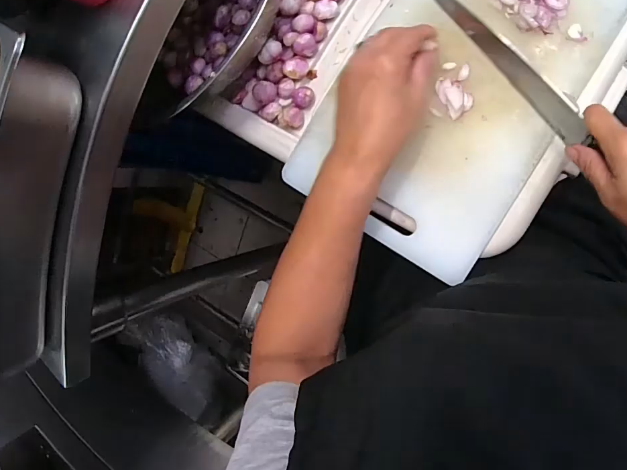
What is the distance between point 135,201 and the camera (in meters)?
1.207

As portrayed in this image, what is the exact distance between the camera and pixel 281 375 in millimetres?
327

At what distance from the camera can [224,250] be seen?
51.21 inches

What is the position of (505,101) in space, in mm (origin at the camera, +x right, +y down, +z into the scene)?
(165, -126, 331)

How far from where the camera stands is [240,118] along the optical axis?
0.456m

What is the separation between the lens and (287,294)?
1.111ft

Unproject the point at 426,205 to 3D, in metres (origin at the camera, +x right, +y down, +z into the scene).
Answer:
(0.101, -0.027, 0.363)

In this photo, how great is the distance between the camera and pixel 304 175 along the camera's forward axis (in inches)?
15.92

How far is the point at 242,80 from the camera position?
0.439m

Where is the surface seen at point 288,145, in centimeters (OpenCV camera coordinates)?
(-2.9, -9.1, 42.1)

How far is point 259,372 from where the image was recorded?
13.28 inches

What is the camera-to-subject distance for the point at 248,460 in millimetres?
239
